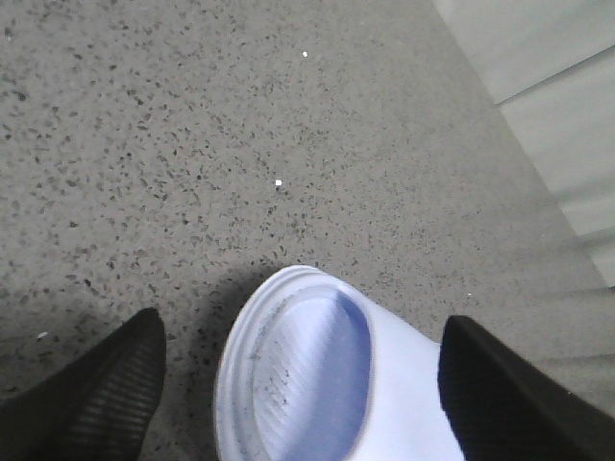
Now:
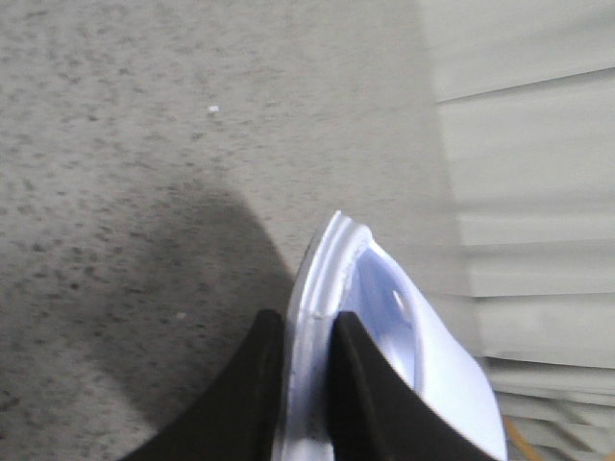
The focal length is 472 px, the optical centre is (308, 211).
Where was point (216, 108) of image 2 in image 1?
[280, 181]
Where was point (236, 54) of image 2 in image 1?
[286, 131]
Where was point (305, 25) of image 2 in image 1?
[339, 84]
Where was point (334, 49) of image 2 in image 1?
[373, 94]
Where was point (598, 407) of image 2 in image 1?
out of view
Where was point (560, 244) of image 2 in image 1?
out of view
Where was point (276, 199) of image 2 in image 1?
[358, 243]
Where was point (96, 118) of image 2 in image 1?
[188, 221]
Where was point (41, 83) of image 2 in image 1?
[142, 207]
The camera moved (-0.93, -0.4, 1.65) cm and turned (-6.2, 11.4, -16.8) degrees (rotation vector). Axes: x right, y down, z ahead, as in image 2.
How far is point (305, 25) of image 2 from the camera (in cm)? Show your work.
Match in image 1: (339, 84)
Lens distortion: small
Corrected for the turn = (339, 84) rotated by (6.2, -11.4, 16.8) degrees = (290, 29)
Parallax in x = 290 - 305 = -15 px
Pixels from centre = 290 - 308 = -18 px
Depth = (focal length * move right - pixels from centre * move ahead) / parallax = (472 * (-0.93) - (-18) * 1.65) / (-15) = (-438.96 - (-29.7)) / (-15) = -409.26 / (-15) = 27.3 cm
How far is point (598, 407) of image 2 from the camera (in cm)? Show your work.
Match in image 1: out of view, so can't triangulate
Estimated depth ~ 94.5 cm
